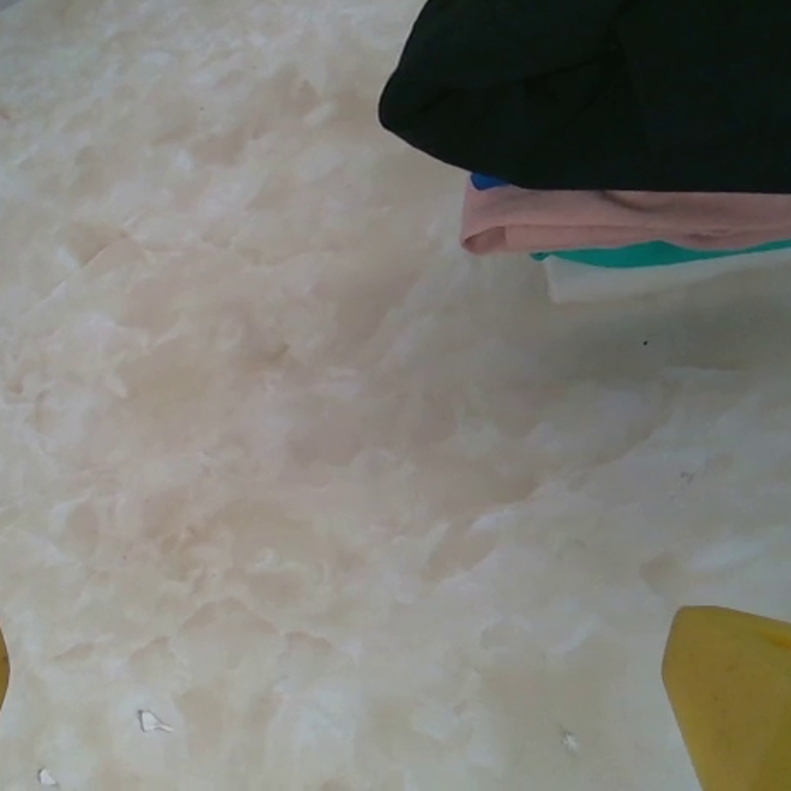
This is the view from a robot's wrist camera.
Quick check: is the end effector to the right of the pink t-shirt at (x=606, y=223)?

no

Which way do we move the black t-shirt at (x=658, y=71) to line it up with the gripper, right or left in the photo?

left

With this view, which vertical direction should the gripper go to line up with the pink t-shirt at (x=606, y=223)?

up

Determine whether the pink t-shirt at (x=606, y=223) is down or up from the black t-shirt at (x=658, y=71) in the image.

down

